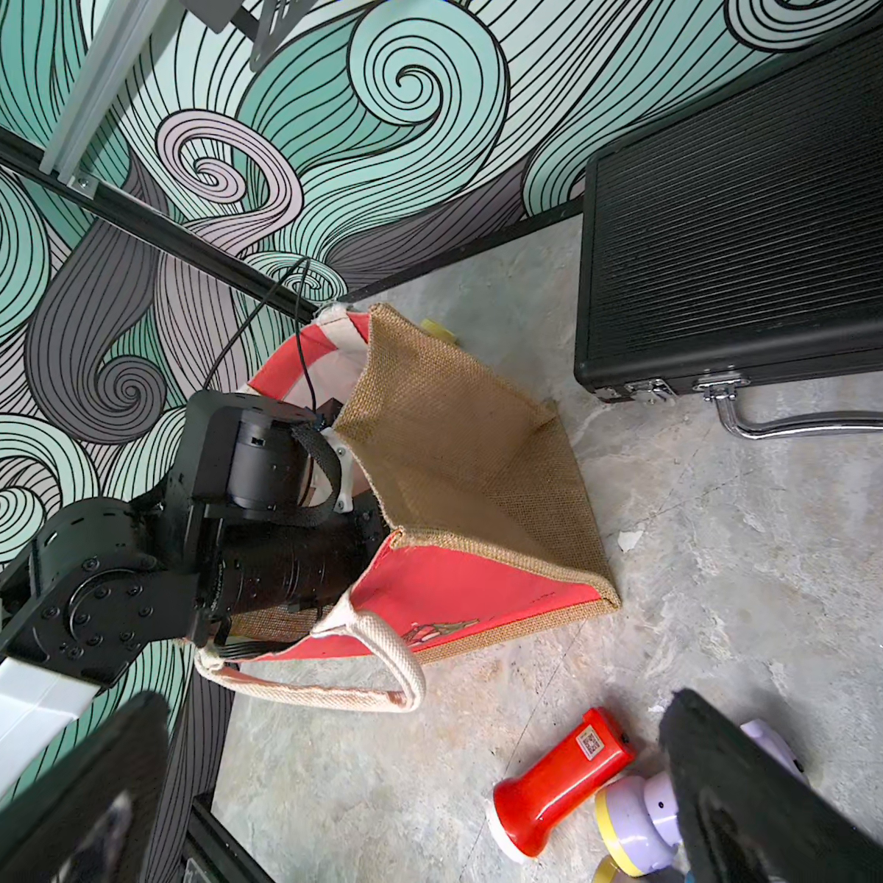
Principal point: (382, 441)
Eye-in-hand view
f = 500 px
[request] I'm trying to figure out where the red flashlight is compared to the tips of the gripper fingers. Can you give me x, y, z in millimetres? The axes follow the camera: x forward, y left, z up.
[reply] (275, -98, -201)
